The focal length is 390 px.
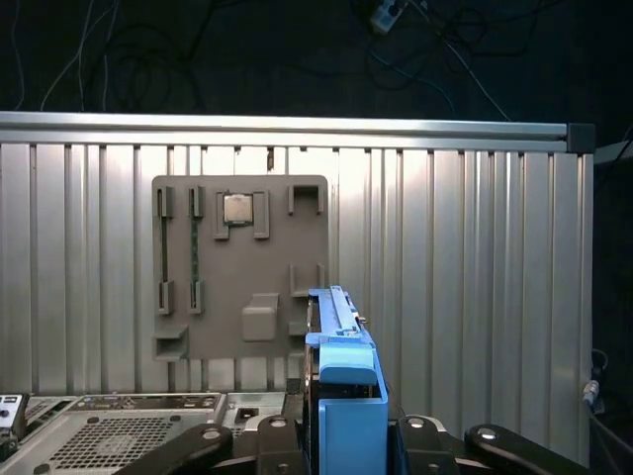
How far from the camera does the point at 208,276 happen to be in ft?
1.521

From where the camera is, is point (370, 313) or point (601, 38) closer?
point (370, 313)

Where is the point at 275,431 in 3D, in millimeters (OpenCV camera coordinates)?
(-11, 49, 101)

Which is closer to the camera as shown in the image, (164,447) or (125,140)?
(164,447)

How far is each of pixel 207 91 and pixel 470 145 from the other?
1.032 metres

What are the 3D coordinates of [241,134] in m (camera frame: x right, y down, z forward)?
(-0.091, -0.133, 0.478)

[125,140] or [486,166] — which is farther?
[486,166]

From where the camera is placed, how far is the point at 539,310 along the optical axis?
501mm

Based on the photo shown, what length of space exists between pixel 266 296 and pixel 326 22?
115.5 centimetres

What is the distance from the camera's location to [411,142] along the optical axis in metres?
0.486

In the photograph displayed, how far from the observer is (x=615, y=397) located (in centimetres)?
133.3

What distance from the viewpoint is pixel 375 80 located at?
51.67 inches

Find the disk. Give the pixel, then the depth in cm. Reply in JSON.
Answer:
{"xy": [335, 317], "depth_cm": 16.1}

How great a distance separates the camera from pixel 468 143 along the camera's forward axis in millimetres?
490

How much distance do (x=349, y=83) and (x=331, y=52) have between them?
117 millimetres

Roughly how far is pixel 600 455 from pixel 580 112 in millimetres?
1234

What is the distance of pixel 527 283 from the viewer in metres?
0.499

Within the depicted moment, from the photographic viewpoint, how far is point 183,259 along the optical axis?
46.0cm
